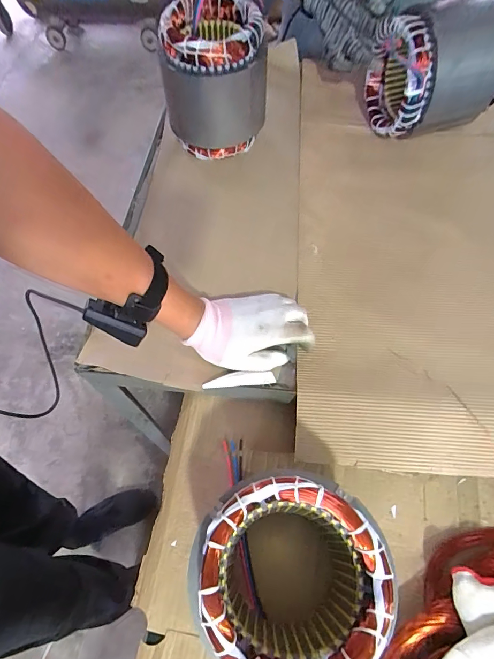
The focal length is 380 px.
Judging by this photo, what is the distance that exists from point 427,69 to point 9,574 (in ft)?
3.29

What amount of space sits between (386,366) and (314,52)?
0.69 m

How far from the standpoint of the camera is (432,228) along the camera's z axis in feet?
1.92

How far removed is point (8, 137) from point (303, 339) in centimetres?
31.9

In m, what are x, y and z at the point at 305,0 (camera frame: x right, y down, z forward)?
(0.099, -0.560, 0.718)

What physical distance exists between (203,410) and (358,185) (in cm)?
43.2

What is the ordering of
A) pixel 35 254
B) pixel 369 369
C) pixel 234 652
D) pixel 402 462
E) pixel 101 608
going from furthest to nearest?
pixel 101 608, pixel 369 369, pixel 402 462, pixel 35 254, pixel 234 652

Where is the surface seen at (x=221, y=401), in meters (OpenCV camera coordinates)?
(-0.034, 0.096, 0.479)

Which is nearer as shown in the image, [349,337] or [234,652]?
[234,652]

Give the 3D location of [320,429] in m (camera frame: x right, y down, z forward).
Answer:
(0.084, 0.117, 0.422)

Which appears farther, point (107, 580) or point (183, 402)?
point (107, 580)

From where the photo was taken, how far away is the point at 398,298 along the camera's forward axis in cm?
53.7

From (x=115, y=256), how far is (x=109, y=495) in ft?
3.42

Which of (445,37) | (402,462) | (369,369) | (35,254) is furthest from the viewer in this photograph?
(445,37)

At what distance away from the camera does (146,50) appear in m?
2.43

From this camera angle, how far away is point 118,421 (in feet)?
4.43

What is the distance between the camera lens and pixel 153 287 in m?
0.41

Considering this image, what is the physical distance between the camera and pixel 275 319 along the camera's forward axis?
449 millimetres

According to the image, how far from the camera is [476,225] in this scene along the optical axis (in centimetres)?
58.9

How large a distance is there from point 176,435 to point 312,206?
1.306ft

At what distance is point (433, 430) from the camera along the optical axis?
422 mm

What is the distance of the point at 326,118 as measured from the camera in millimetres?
731

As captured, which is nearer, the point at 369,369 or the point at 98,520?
the point at 369,369
